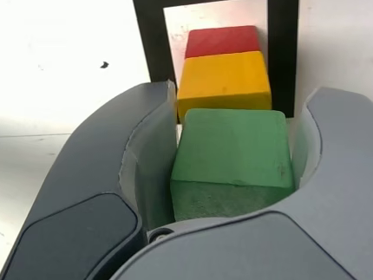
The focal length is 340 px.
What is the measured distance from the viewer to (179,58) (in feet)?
0.726

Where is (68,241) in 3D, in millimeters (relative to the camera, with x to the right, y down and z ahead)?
(-23, 20, 68)

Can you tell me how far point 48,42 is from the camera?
0.222 m

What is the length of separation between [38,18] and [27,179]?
0.541 feet

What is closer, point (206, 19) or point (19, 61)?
point (206, 19)

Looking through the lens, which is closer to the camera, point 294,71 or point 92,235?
point 92,235

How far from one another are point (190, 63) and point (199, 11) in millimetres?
47

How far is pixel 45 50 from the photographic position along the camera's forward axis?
8.88 inches

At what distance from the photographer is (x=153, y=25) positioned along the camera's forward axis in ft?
0.682

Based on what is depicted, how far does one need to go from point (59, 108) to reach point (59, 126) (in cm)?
1.8

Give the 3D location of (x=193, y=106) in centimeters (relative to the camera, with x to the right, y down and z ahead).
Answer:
(0.3, -1.5, 14.9)

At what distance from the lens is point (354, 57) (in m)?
0.210

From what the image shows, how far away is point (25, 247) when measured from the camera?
6.8cm

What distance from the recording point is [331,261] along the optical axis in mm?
57

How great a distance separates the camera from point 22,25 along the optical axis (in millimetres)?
216

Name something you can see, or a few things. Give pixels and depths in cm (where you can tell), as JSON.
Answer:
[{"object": "yellow cube", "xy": [225, 84], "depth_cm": 15.1}, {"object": "green cube", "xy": [231, 159]}]

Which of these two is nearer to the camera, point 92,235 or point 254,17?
point 92,235

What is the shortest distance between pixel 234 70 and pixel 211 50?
0.097 ft
